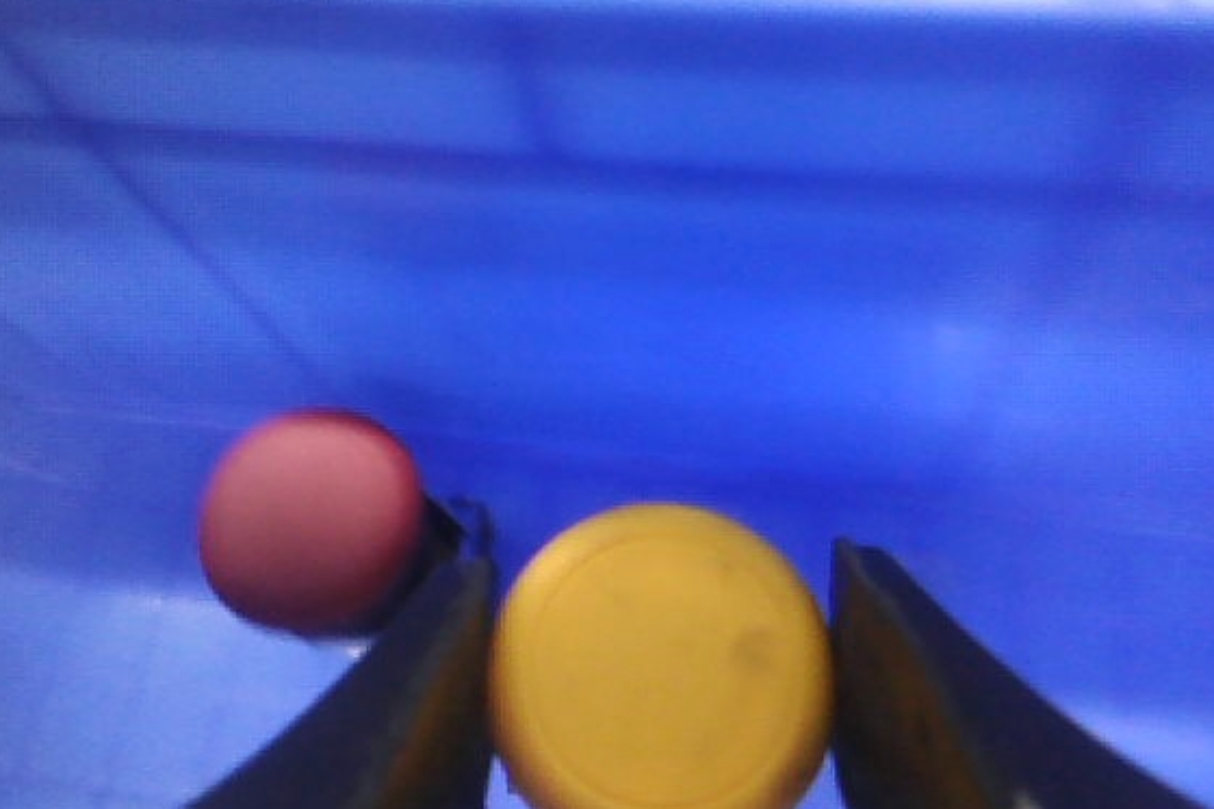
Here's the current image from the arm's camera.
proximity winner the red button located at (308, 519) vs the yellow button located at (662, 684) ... yellow button
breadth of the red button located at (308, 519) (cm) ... 3.8
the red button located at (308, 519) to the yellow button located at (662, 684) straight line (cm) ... 9.2
